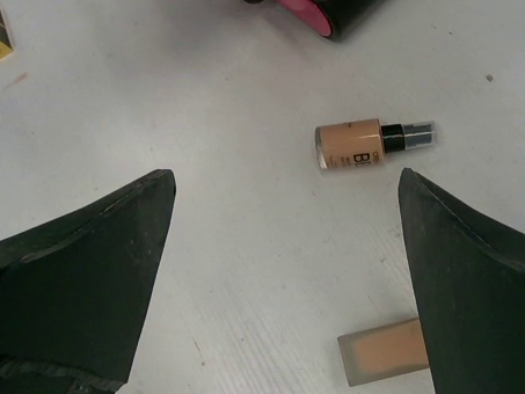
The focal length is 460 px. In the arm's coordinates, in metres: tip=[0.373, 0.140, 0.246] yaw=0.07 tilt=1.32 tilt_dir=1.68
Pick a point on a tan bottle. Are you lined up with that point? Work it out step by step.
Tan bottle: at (355, 143)
Spot straight below the gripper: (341, 273)
Error right in the picture ≈ 0.016 m
Error up in the picture ≈ 0.093 m
Picture right, in the arm's axes = (cos(yaw), sin(yaw)) = (cos(0.07), sin(0.07)) = (0.998, 0.070)
Picture up, in the arm's axes = (-sin(yaw), cos(yaw)) = (-0.070, 0.998)
Move = error right × picture right + error up × picture up = 0.016 × (0.998, 0.070) + 0.093 × (-0.070, 0.998) = (0.009, 0.094) m
Target = tip + move = (0.373, 0.140) + (0.009, 0.094) = (0.382, 0.234) m
Length of the move = √(0.009² + 0.094²) = 0.094 m
Lined up (within 0.02 m)? 0.094 ≥ 0.02, so no
